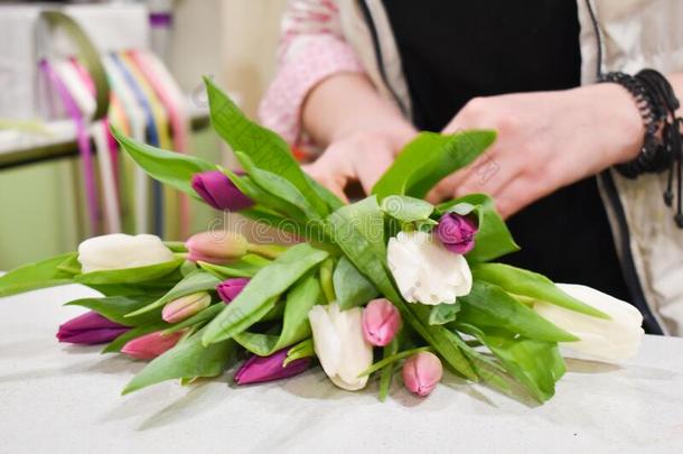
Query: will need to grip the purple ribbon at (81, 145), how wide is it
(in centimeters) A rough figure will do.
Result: 1 centimetre.
